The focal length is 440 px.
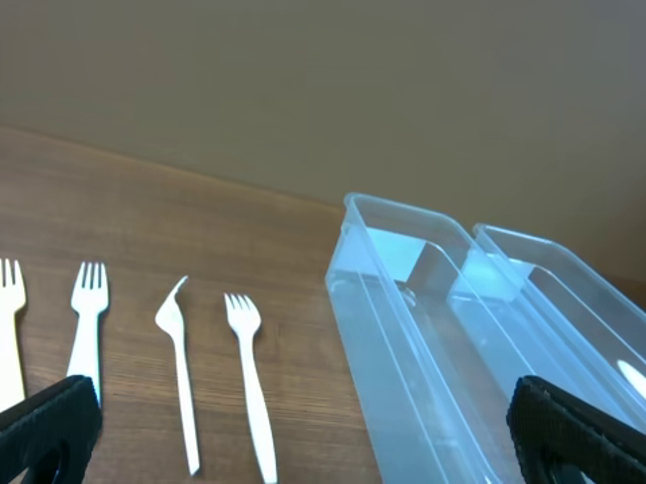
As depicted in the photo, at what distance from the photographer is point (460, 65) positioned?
57.4 centimetres

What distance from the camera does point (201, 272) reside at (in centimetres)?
41.5

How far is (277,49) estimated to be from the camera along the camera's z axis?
0.535 metres

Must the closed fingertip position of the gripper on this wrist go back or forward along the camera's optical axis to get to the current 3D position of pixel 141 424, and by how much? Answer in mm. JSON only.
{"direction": "forward", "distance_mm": 171}

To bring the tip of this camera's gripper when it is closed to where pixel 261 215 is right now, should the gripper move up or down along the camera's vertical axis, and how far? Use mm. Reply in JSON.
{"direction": "up", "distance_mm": 67}

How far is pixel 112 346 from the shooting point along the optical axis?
0.307 m

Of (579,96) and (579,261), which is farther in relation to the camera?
(579,96)

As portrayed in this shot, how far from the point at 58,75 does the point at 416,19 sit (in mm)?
444

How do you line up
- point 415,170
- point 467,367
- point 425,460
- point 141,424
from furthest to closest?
point 415,170, point 467,367, point 141,424, point 425,460

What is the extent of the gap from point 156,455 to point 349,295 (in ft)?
0.685

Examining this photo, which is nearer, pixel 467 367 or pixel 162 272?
pixel 162 272

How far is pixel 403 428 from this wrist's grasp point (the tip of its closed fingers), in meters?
0.206

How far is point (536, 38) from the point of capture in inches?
22.39

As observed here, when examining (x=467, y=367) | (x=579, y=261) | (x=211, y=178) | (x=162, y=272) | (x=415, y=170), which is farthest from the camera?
(x=415, y=170)

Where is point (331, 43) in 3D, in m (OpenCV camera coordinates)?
(0.011, -0.246, 0.540)

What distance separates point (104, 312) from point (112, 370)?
59 mm

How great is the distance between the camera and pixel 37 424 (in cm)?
7.3

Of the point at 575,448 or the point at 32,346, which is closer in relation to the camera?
the point at 575,448

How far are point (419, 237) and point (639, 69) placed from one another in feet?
1.387

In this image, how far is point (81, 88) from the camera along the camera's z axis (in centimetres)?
52.9

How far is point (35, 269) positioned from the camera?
34.5 centimetres

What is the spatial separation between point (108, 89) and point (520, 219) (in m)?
0.636

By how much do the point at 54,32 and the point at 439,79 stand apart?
476 mm

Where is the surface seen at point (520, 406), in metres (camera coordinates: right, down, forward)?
(0.042, 0.035, 0.093)

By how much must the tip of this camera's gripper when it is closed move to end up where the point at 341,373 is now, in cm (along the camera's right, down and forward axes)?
(1.9, 7.5, 26.9)

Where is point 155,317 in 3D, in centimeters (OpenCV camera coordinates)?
(-13.4, 6.1, 34.4)

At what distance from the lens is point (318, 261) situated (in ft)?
1.662
